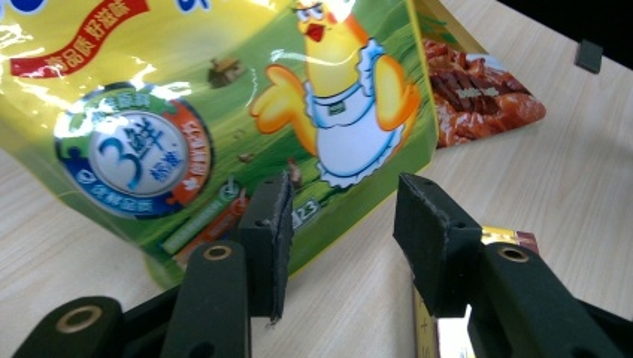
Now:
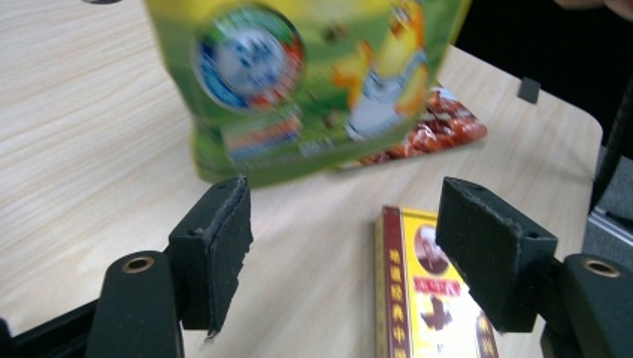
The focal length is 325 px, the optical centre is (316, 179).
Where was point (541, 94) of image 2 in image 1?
[604, 62]
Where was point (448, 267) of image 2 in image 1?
hidden
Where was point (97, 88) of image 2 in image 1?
hidden
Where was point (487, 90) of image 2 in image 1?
[539, 56]
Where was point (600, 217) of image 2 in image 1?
hidden
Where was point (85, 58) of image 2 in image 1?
hidden
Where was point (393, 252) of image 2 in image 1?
hidden
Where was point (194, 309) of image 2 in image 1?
on the gripper
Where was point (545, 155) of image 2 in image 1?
[613, 139]
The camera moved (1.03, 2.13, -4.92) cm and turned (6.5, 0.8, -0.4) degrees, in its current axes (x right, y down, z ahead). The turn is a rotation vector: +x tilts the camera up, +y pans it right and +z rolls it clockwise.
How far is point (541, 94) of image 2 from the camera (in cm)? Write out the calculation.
In image 1: (604, 62)
Lens distortion: small
With the camera's turn undone = (604, 62) rotated by (-6.5, -0.8, 0.4) degrees = (587, 105)
Shift in x = 587 - 541 = 46 px
Pixels from centre = 587 - 316 = 271 px
Depth = (focal length · move right - pixels from centre · move ahead) / shift = (325 · 1.03 - 271 · (-4.92)) / 46 = (334.75 - (-1333.32)) / 46 = 1668.07 / 46 = 36.3 cm
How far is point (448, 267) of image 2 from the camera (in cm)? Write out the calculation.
In image 1: hidden, so can't triangulate
Depth by eye ≈ 19.0 cm
